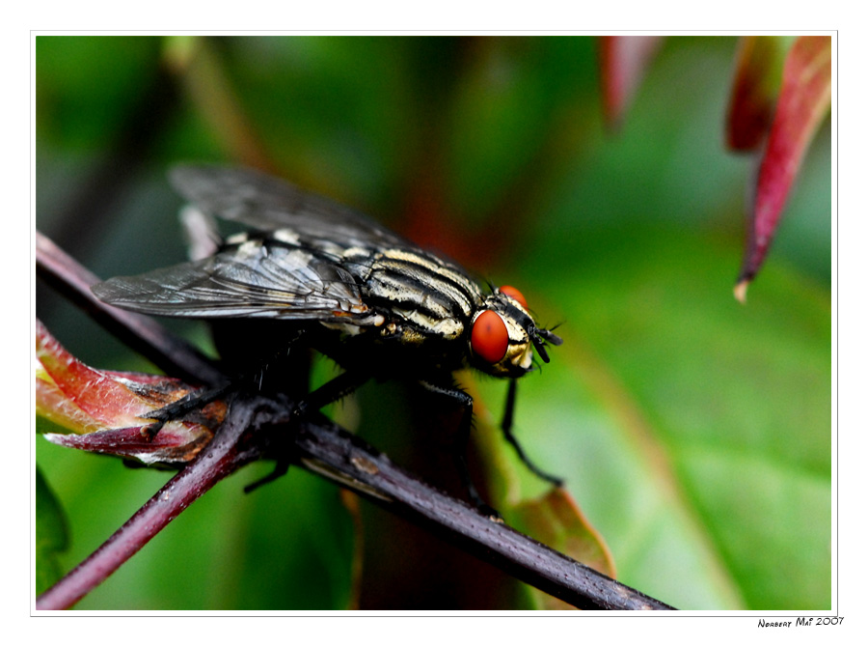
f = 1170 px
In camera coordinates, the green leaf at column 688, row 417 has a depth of 44 millimetres.
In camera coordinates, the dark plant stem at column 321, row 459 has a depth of 32 millimetres.
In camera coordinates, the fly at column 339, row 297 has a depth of 38 millimetres.
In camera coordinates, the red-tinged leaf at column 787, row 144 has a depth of 37 millimetres.
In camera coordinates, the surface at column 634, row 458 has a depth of 42 millimetres.
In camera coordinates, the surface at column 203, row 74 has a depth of 54 millimetres.
